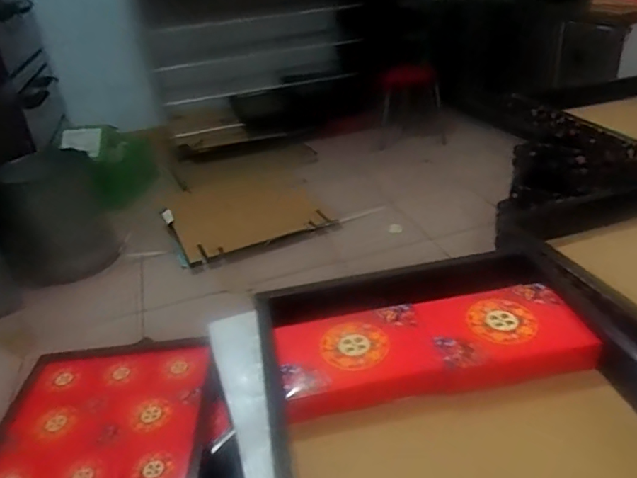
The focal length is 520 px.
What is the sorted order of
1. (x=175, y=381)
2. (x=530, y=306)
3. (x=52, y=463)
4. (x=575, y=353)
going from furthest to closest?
1. (x=175, y=381)
2. (x=52, y=463)
3. (x=530, y=306)
4. (x=575, y=353)

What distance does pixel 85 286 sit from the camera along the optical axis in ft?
7.663

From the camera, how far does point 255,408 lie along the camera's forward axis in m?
0.666

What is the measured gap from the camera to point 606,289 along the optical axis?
0.701 meters

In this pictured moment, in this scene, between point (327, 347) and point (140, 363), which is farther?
point (140, 363)

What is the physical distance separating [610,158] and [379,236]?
131.6 centimetres

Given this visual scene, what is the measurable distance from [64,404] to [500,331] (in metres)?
1.011

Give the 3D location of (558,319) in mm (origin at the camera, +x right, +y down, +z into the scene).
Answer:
(313, 105, 673)

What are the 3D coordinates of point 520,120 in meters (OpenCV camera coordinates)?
(0.533, -0.313, 1.356)

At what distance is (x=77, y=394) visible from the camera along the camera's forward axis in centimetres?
120.5

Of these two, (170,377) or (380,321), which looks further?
(170,377)

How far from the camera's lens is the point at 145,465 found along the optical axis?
966 millimetres

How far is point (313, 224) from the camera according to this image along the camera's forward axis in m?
2.450

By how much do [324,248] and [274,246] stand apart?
239 mm

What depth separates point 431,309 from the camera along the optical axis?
0.715 meters

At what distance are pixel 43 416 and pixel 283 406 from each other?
82.1 cm

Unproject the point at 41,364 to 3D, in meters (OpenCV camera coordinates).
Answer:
(-0.713, 0.322, 1.331)

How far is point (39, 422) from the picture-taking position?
1.137 m

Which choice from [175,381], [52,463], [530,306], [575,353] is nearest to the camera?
[575,353]

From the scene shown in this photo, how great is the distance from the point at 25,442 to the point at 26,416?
8.3 cm

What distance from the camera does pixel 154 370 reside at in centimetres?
121.0

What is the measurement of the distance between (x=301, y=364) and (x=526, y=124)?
3.289ft

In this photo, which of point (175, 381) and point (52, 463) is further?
point (175, 381)
